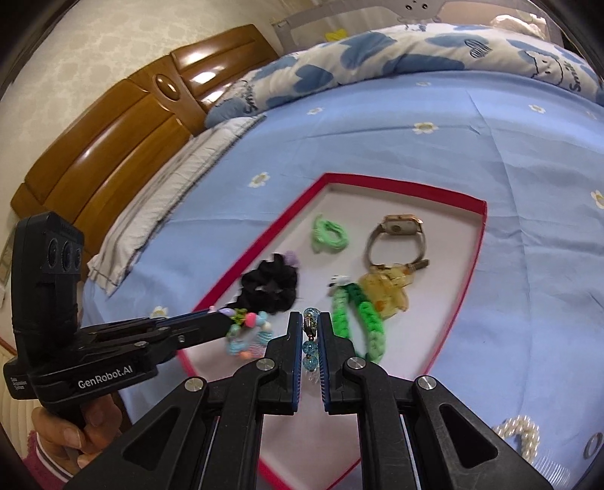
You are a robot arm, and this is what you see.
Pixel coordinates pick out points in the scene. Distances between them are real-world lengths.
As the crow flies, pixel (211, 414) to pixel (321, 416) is 11.1 cm.
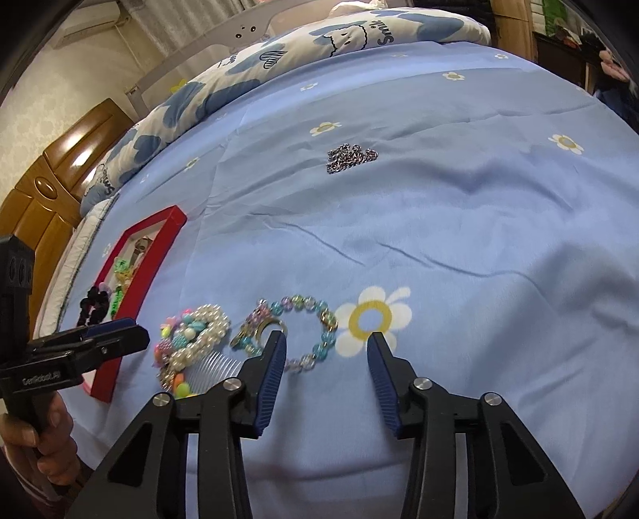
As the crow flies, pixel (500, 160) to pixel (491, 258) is 11.1 cm.
